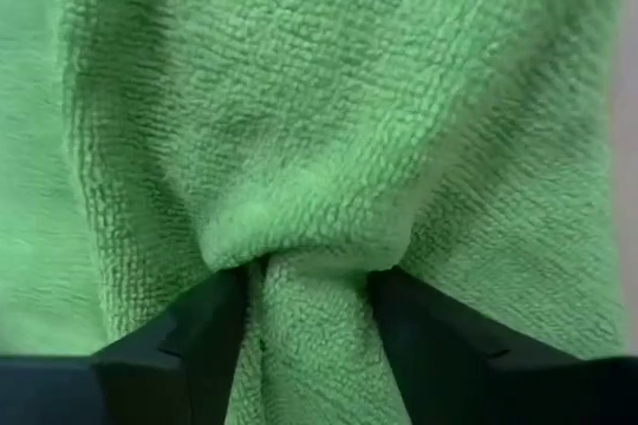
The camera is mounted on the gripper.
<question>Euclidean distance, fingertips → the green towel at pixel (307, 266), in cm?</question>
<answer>1.1 centimeters</answer>
